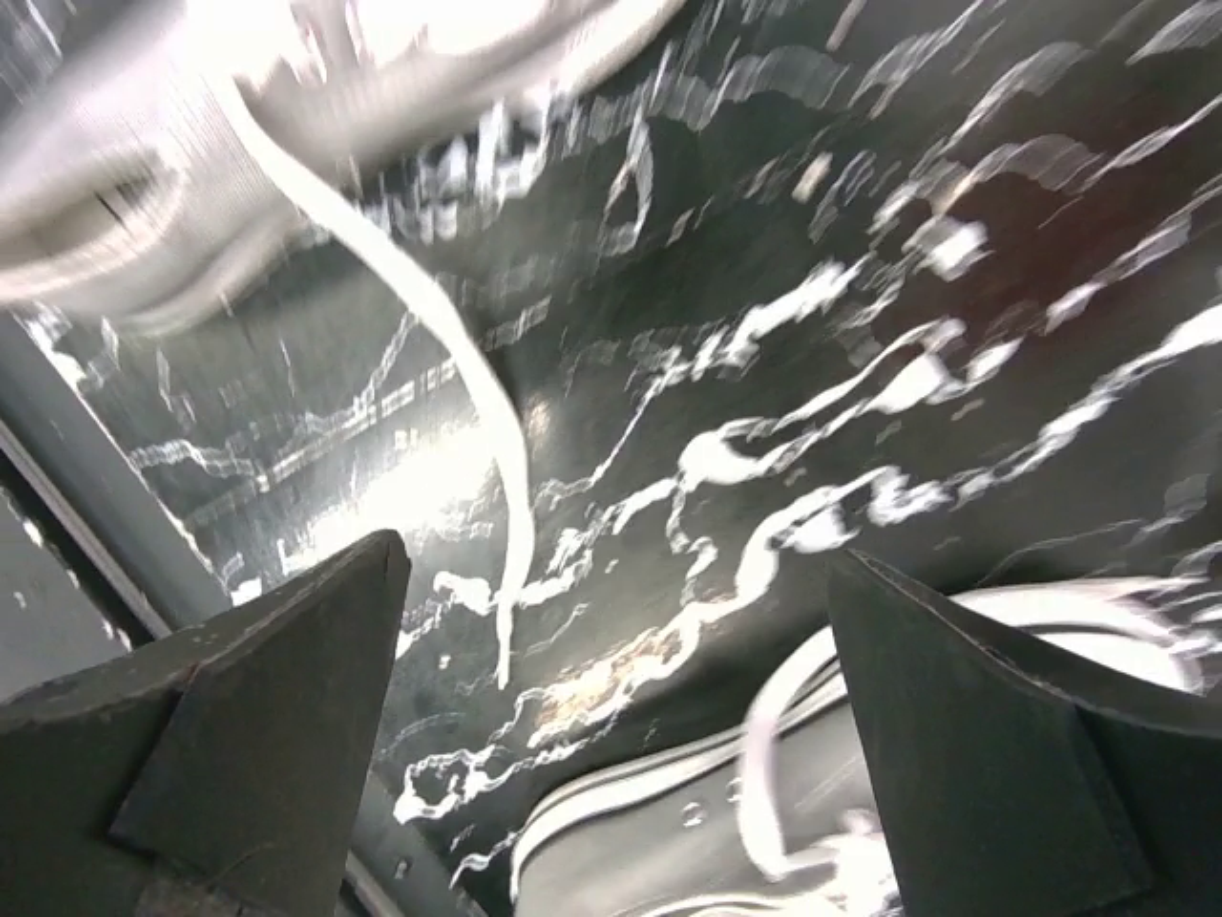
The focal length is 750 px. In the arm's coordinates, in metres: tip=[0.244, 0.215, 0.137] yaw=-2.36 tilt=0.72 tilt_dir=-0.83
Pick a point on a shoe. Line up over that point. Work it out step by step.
Shoe: at (673, 831)
Spot straight below the gripper: (603, 467)
Error right in the image ≈ 0.022 m
Error up in the image ≈ -0.119 m
Image right, in the arm's axes = (cos(yaw), sin(yaw)) = (cos(-2.36), sin(-2.36)) = (-0.710, -0.704)
Image up, in the arm's axes = (-sin(yaw), cos(yaw)) = (0.704, -0.710)
Move = error right × image right + error up × image up = 0.022 × (-0.710, -0.704) + (-0.119) × (0.704, -0.710) = (-0.099, 0.069) m
New position = tip + move = (0.244, 0.215) + (-0.099, 0.069) = (0.145, 0.284) m
Length of the move = √((-0.099)² + 0.069²) = 0.121 m
Lined up before moving (within 0.02 m)? 0.121 ≥ 0.02, so no
